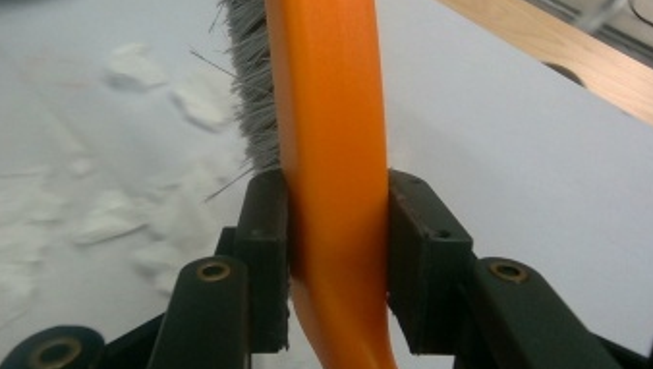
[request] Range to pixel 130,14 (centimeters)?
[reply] Looks like 31.7 centimeters.
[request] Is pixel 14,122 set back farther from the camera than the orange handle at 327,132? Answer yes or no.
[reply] Yes.
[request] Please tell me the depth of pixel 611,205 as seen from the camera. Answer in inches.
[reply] Approximately 11.2 inches.
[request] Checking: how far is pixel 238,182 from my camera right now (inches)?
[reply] It's about 9.9 inches away.
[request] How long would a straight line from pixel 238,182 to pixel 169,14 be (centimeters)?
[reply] Approximately 16.7 centimeters.
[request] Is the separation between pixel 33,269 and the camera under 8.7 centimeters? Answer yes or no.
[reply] No.
